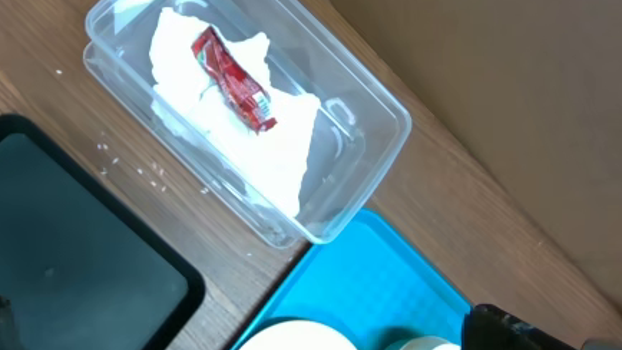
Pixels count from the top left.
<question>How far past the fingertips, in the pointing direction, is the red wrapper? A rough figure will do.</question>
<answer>44cm.</answer>
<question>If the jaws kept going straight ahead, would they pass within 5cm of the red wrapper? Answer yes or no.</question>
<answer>No.</answer>
